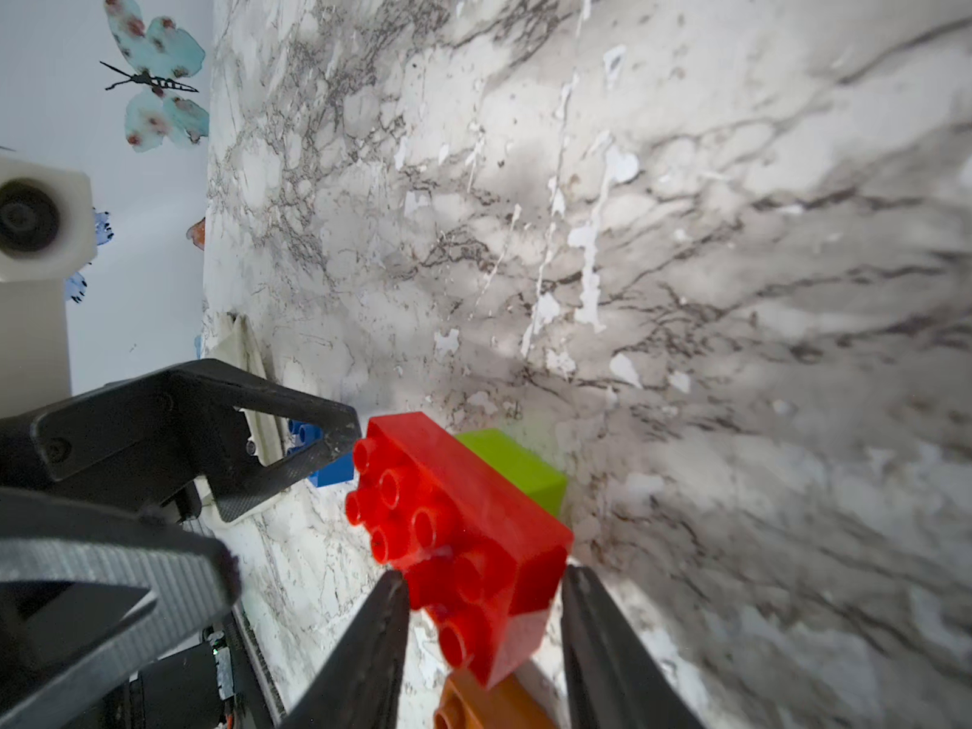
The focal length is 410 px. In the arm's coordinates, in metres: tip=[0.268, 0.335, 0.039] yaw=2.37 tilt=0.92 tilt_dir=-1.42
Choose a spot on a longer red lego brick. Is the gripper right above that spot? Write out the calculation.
Longer red lego brick: at (475, 545)
Spot straight below the gripper: (479, 595)
Error right in the image: about 0.009 m
Error up in the image: about 0.015 m
Image right, in the arm's axes = (cos(yaw), sin(yaw)) = (cos(2.37), sin(2.37)) = (-0.717, 0.697)
Image up, in the arm's axes = (-sin(yaw), cos(yaw)) = (-0.697, -0.717)
Move = error right * image right + error up * image up = 0.009 * (-0.717, 0.697) + 0.015 * (-0.697, -0.717) = (-0.017, -0.004) m
Goal = tip + move = (0.268, 0.335) + (-0.017, -0.004) = (0.251, 0.331) m
Distance to move = sqrt((-0.017)^2 + (-0.004)^2) = 0.017 m
Lined up (within 0.02 m)? 0.017 < 0.02, so yes
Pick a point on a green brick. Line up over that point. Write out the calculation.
Green brick: at (540, 482)
Spot straight below the gripper: (479, 595)
Error right in the image: about 0.001 m
Error up in the image: about 0.022 m
Image right, in the arm's axes = (cos(yaw), sin(yaw)) = (cos(2.37), sin(2.37)) = (-0.717, 0.697)
Image up, in the arm's axes = (-sin(yaw), cos(yaw)) = (-0.697, -0.717)
Move = error right * image right + error up * image up = 0.001 * (-0.717, 0.697) + 0.022 * (-0.697, -0.717) = (-0.016, -0.015) m
Goal = tip + move = (0.268, 0.335) + (-0.016, -0.015) = (0.252, 0.320) m
Distance to move = sqrt((-0.016)^2 + (-0.015)^2) = 0.022 m
Already lined up (within 0.02 m)? 0.022 >= 0.02, so no
